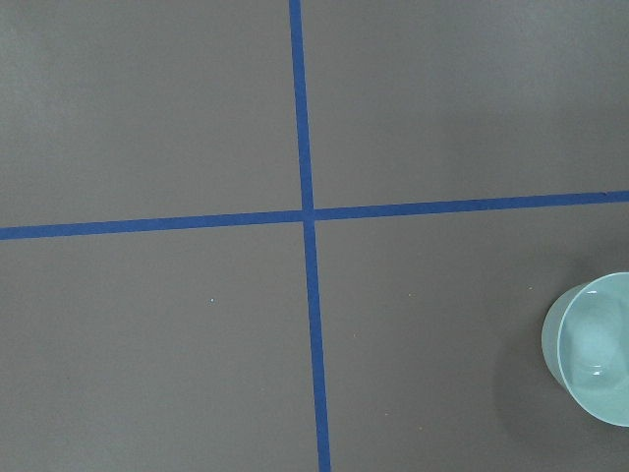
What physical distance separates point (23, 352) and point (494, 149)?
44.6 centimetres

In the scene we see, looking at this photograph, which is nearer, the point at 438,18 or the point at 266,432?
the point at 266,432

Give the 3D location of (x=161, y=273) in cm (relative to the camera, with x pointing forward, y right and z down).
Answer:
(39.2, -13.1, 3.1)

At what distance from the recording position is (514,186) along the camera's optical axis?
1.345 feet

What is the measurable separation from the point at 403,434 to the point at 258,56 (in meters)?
0.35

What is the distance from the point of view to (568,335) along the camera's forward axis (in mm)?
403

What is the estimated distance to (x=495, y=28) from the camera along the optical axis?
41.8 centimetres

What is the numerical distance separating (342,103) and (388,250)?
0.14m

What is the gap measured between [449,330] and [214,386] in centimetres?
20.9

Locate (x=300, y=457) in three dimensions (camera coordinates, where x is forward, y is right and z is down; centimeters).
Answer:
(38.8, -1.2, 18.7)

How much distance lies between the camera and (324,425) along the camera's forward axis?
391mm

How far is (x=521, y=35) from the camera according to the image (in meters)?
0.42

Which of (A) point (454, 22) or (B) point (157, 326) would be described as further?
(A) point (454, 22)

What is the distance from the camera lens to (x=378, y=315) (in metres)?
0.40

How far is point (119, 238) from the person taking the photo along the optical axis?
0.39 meters

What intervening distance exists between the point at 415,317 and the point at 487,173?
144 mm

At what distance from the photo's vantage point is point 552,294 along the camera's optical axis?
407 mm

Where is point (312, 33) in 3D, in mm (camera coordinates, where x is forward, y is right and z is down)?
(410, -2, -183)

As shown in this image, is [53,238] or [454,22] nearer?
[53,238]

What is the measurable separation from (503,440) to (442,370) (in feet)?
0.27

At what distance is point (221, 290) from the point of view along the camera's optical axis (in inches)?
15.49
